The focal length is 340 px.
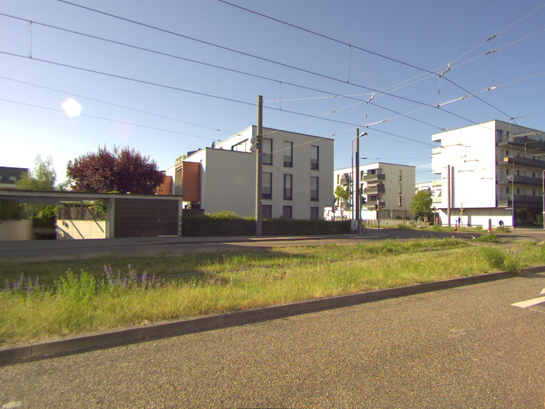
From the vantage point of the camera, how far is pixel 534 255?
10.1 m

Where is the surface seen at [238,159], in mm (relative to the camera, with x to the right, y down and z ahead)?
(-2929, -3665, 28361)

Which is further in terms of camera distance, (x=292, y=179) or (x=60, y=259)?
(x=292, y=179)

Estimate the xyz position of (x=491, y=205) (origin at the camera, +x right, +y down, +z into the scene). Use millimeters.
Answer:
(35631, 66, 55432)

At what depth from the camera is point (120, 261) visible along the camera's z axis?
392 inches

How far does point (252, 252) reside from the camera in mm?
12746

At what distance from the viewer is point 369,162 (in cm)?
7749

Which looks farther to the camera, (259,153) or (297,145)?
(297,145)

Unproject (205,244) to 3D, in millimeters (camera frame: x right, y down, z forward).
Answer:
(-3080, 1775, 15281)

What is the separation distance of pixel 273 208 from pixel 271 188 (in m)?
1.76

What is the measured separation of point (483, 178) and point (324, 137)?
35630mm

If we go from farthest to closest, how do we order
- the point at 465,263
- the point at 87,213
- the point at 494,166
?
the point at 494,166 > the point at 87,213 > the point at 465,263

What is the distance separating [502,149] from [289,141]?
42.9 m

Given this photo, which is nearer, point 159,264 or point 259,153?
point 159,264

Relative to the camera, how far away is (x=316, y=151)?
109ft

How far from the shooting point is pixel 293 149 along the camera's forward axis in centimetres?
3163

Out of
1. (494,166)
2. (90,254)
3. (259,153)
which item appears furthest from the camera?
(494,166)

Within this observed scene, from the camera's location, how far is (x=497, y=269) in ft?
26.6

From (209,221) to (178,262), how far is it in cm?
1318

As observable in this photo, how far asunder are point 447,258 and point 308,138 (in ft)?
79.1

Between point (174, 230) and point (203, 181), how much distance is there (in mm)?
6108

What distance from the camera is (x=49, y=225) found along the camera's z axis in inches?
1425

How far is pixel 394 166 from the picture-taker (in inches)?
3091
